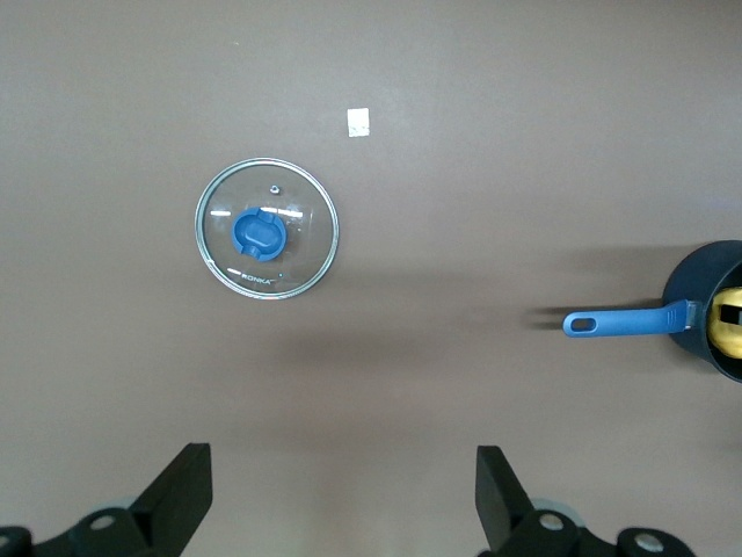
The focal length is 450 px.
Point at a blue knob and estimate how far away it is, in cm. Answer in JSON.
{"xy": [259, 231], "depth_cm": 50.2}
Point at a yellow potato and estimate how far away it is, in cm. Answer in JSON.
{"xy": [725, 335], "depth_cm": 51.8}
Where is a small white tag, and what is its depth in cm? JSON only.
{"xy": [356, 115], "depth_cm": 52.2}
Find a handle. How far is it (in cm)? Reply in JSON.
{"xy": [666, 319], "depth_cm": 51.5}
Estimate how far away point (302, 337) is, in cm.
58.0
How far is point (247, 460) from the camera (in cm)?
61.6
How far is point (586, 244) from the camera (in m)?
0.568
